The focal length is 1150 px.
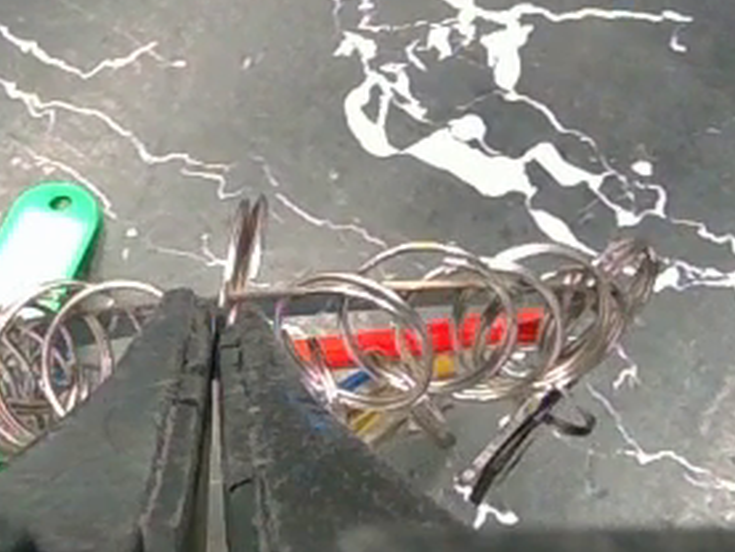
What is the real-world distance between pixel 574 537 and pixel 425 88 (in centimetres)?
26.7

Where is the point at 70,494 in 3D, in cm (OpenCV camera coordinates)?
(-2.1, 1.6, 8.1)

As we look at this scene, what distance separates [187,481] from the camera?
0.280 feet

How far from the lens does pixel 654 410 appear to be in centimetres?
27.5

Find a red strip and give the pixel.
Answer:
[439,338]

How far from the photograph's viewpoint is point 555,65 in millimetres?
298

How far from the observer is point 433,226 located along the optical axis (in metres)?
0.286

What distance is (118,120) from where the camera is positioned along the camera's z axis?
293mm

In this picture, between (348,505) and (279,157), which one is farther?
(279,157)

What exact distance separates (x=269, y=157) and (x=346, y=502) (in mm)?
214

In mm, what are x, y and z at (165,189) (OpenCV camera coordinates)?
(-52, -22, 288)

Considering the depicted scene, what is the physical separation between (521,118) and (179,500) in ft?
0.732

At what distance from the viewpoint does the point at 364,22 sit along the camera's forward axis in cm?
30.1

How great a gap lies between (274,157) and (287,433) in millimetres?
200

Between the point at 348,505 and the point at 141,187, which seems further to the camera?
the point at 141,187

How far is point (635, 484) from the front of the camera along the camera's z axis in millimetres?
271

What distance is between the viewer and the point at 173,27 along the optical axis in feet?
0.982
